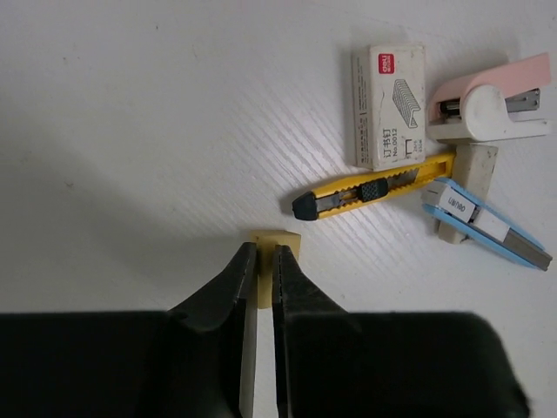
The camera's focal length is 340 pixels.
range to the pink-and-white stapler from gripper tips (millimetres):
111
